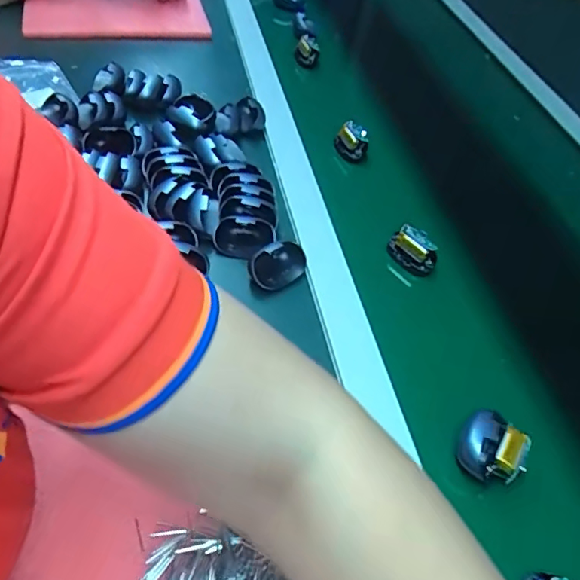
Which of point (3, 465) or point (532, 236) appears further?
point (532, 236)

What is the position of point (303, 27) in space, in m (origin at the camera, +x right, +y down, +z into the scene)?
(0.022, -0.442, 0.877)

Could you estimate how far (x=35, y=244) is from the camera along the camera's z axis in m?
0.169

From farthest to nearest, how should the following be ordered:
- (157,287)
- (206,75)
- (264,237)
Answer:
(206,75), (264,237), (157,287)

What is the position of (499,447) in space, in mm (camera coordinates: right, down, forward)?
(151, 114, 377)

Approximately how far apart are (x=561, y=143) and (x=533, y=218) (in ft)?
0.428

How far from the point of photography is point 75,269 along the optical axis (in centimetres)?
17.9

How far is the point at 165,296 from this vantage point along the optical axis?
7.95 inches

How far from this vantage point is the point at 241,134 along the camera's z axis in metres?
0.635

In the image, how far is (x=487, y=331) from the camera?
926 mm

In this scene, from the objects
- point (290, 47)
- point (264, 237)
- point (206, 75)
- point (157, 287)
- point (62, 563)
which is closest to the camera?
point (157, 287)

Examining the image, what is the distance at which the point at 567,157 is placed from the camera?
727 millimetres

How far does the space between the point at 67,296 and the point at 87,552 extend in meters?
0.205

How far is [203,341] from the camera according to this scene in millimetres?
206

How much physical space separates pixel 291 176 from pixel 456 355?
0.539 m

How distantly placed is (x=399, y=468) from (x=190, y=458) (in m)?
0.093

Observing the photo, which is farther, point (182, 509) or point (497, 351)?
point (497, 351)

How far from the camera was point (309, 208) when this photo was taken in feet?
1.908

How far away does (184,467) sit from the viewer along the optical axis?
233 millimetres

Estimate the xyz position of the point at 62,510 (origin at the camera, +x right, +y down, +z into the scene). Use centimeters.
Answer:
(-13.8, 13.4, 31.6)

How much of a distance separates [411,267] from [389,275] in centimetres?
40.2

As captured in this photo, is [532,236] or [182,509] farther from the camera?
[532,236]

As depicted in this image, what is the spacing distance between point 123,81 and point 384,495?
613 millimetres
